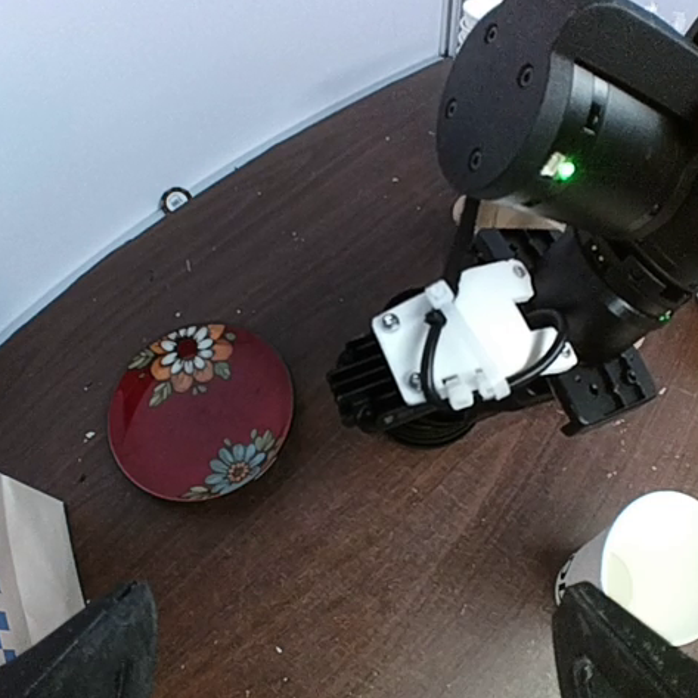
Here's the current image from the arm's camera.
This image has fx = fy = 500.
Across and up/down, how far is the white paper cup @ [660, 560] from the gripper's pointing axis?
right 195 mm; down 137 mm
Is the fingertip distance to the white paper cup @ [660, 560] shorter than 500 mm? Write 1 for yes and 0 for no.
1
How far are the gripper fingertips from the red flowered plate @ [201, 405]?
322 mm
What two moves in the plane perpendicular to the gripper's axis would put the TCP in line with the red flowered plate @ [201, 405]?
left 126 mm; down 107 mm
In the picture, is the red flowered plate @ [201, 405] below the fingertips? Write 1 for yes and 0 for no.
0
